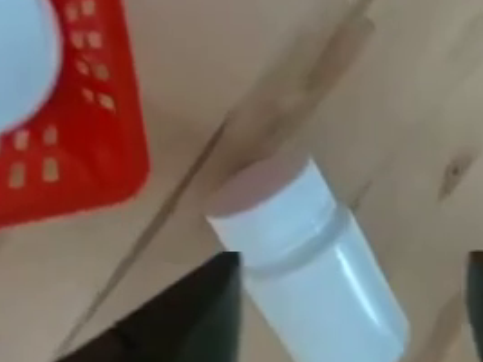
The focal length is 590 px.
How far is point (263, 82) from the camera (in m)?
0.189
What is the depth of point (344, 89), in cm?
20.0
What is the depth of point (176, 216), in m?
0.188
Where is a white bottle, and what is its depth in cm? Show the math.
Position in the image: (319, 288)
Opposite edges: (256, 305), (368, 244)
Apparent size = √((368 - 256)² + (305 - 244)²) = 128 px
Real size ≈ 3.7 cm
Distance = focal length × real size / apparent size = 590 × 3.7 / 128 = 17.1 cm
